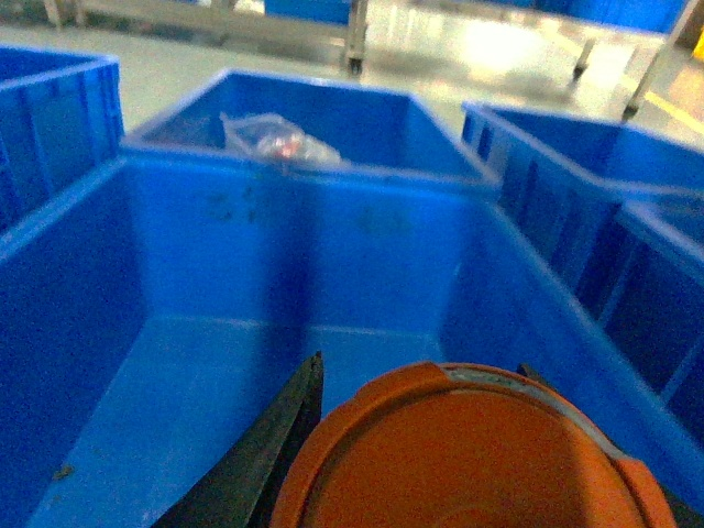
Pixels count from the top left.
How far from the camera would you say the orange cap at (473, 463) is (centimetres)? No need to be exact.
6 cm

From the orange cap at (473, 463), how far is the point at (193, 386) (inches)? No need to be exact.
14 in

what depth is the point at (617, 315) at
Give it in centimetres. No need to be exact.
44 cm

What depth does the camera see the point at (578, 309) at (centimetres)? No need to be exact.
26 cm

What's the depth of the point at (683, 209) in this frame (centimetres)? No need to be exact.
45 cm

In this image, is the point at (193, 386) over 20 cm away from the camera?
yes

